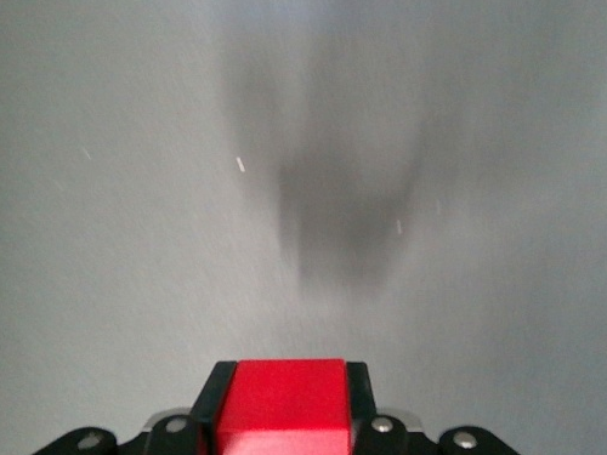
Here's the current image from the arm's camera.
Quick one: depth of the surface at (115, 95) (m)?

0.184

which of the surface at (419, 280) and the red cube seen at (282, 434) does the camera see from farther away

surface at (419, 280)

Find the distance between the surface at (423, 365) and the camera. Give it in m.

0.218

